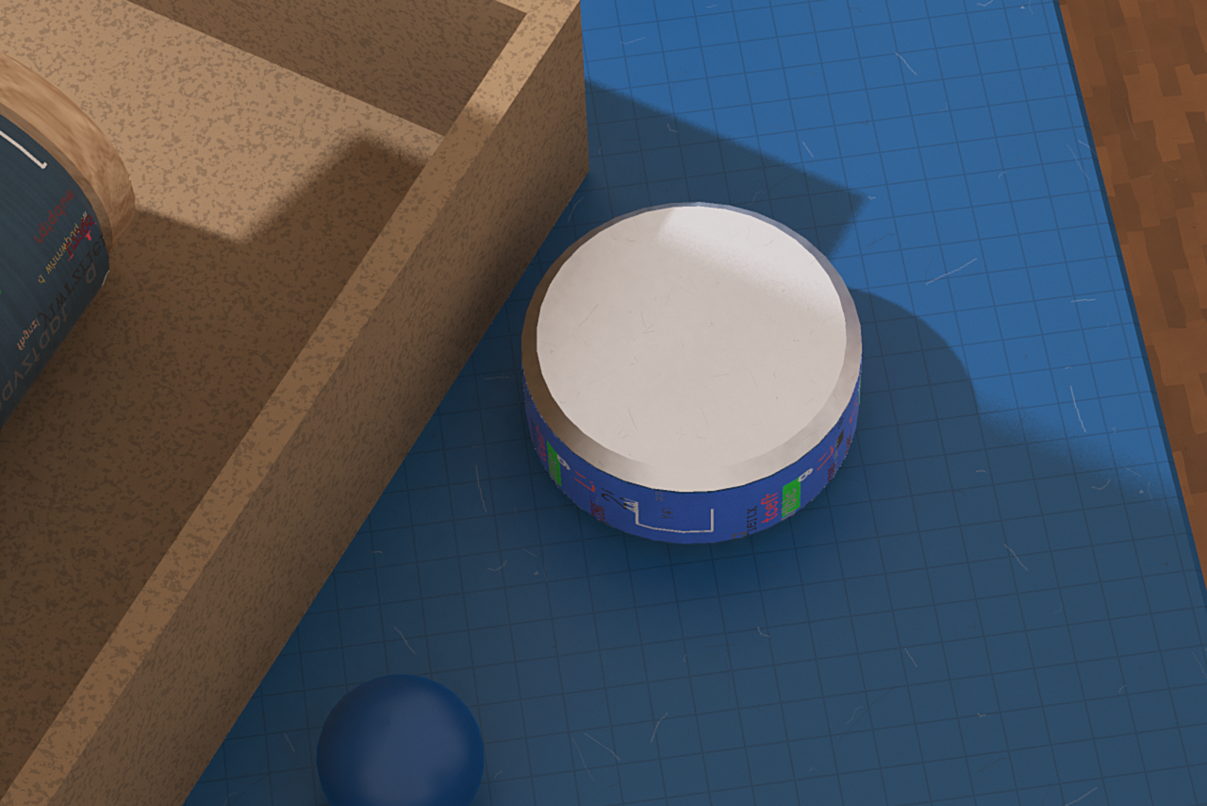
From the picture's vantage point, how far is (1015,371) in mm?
952

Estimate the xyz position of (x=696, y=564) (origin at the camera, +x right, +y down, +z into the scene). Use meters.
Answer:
(0.023, 0.040, 0.925)

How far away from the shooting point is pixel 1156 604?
3.005 feet

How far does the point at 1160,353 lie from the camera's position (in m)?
2.00

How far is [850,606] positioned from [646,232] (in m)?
0.11

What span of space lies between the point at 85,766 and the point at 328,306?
0.18 m

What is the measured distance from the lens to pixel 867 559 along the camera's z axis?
3.034ft

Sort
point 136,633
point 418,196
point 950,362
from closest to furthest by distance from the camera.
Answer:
1. point 136,633
2. point 418,196
3. point 950,362

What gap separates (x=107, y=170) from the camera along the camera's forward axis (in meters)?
0.92

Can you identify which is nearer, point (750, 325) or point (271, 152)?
point (750, 325)

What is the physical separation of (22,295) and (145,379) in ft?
0.21

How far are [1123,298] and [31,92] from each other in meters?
0.28

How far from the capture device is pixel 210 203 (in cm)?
98.2

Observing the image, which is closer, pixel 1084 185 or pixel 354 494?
pixel 354 494

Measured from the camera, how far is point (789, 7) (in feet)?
3.33

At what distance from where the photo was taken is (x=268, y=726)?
2.971ft

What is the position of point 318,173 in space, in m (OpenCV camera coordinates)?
(-0.076, -0.061, 0.986)
